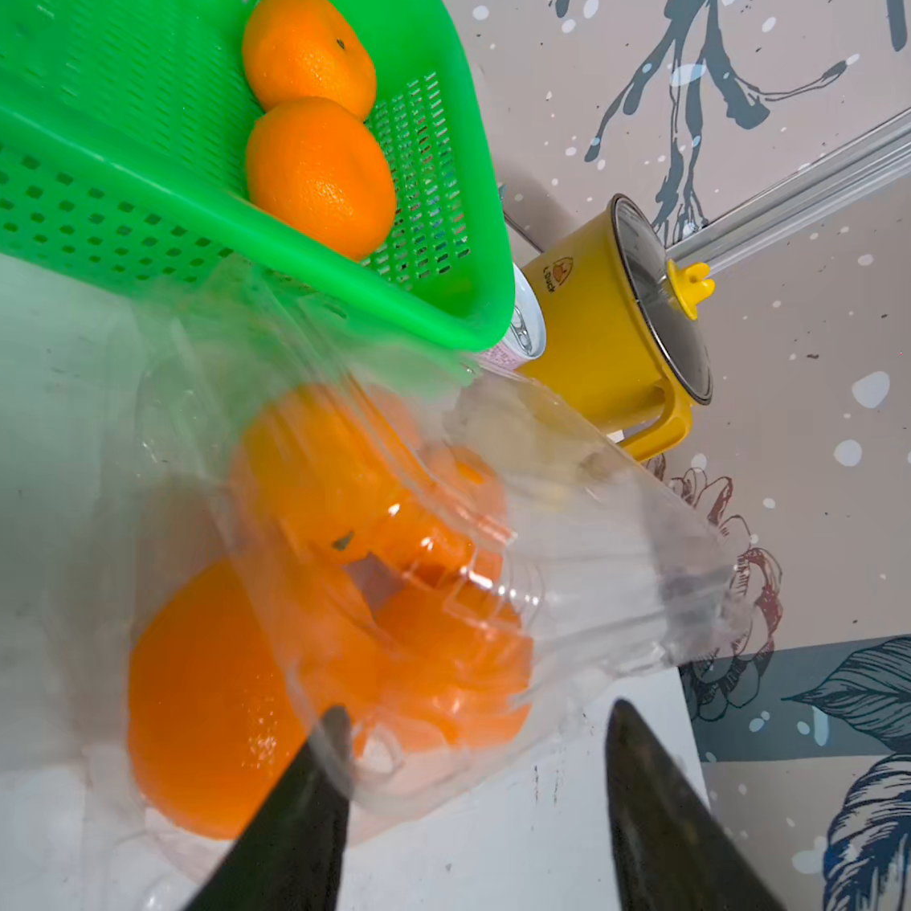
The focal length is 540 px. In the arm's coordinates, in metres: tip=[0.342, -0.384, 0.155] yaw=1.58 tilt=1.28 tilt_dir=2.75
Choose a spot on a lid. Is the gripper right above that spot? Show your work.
Lid: pixel (642, 250)
Where the gripper would land: (222, 755)
Gap right in the image ≈ 0.204 m
Gap up in the image ≈ 0.318 m
Image right, in the arm's axes = (cos(yaw), sin(yaw)) = (cos(1.58), sin(1.58)) = (-0.009, 1.000)
Image up, in the arm's axes = (-sin(yaw), cos(yaw)) = (-1.000, -0.009)
Move = gap right × image right + gap up × image up = 0.204 × (-0.009, 1.000) + 0.318 × (-1.000, -0.009) = (-0.320, 0.201) m
New position = tip + move = (0.342, -0.384) + (-0.320, 0.201) = (0.022, -0.183) m
Distance to move = √((-0.320)² + 0.201²) = 0.378 m
Lined up (within 0.02 m)? 0.378 ≥ 0.02, so no
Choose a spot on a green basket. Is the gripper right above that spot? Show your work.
Green basket: pixel (15, 96)
Where the gripper would land: (222, 755)
Gap right in the image ≈ -0.100 m
Gap up in the image ≈ 0.109 m
Image right, in the arm's axes = (cos(yaw), sin(yaw)) = (cos(1.58), sin(1.58)) = (-0.009, 1.000)
Image up, in the arm's axes = (-sin(yaw), cos(yaw)) = (-1.000, -0.009)
Move = gap right × image right + gap up × image up = -0.100 × (-0.009, 1.000) + 0.109 × (-1.000, -0.009) = (-0.108, -0.101) m
New position = tip + move = (0.342, -0.384) + (-0.108, -0.101) = (0.234, -0.485) m
Distance to move = √((-0.108)² + (-0.101)²) = 0.148 m
Lined up (within 0.02 m)? 0.148 ≥ 0.02, so no
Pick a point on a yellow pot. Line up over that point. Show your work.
Yellow pot: pixel (626, 360)
Where the gripper would land: (222, 755)
Gap right in the image ≈ 0.215 m
Gap up in the image ≈ 0.241 m
Image right, in the arm's axes = (cos(yaw), sin(yaw)) = (cos(1.58), sin(1.58)) = (-0.009, 1.000)
Image up, in the arm's axes = (-sin(yaw), cos(yaw)) = (-1.000, -0.009)
Move = gap right × image right + gap up × image up = 0.215 × (-0.009, 1.000) + 0.241 × (-1.000, -0.009) = (-0.243, 0.213) m
New position = tip + move = (0.342, -0.384) + (-0.243, 0.213) = (0.099, -0.171) m
Distance to move = √((-0.243)² + 0.213²) = 0.323 m
Lined up before moving (within 0.02 m)? 0.323 ≥ 0.02, so no
